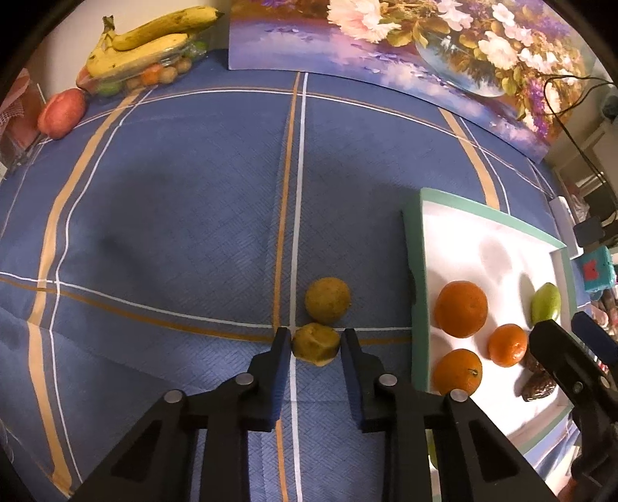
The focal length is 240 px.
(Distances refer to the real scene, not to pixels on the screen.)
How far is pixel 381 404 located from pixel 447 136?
11.33 inches

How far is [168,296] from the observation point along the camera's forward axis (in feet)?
0.41

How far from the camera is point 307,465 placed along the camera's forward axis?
0.361ft

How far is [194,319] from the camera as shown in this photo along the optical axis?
0.13m

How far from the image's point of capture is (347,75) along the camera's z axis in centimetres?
22.1

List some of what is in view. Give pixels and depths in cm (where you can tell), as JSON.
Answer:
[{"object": "small yellow-brown fruit", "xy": [316, 348], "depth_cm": 11.0}, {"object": "red apple", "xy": [62, 112]}]

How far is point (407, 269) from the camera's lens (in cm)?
15.7

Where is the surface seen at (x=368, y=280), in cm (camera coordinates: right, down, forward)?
(3.6, 0.6, 15.0)

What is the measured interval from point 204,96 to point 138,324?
22.4 cm

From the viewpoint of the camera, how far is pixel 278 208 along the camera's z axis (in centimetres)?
15.3

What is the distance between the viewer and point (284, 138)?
171mm

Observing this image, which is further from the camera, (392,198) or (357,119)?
(357,119)

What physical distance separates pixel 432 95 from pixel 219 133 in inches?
11.19

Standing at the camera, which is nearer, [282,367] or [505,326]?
[282,367]

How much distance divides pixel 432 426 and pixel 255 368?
0.07 m

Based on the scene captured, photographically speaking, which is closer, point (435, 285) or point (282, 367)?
point (282, 367)

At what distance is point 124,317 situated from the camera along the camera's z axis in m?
0.12

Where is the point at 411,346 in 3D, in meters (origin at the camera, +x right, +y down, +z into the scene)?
(0.066, 0.050, 0.143)
